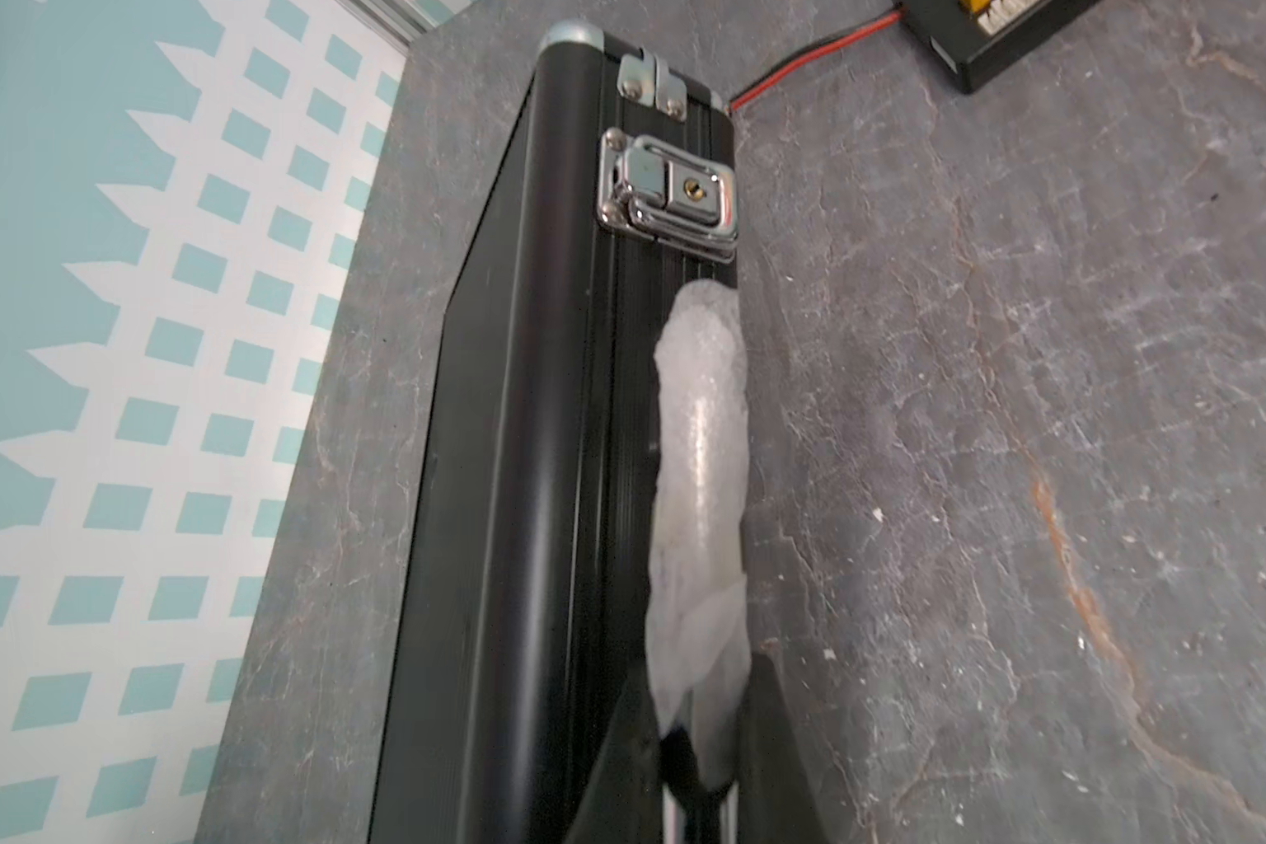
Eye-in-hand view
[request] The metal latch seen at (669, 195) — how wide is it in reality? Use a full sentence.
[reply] The true width of the metal latch seen at (669, 195) is 2 cm.
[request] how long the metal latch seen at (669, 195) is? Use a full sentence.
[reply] From one end to the other, the metal latch seen at (669, 195) is roughly 3 cm.
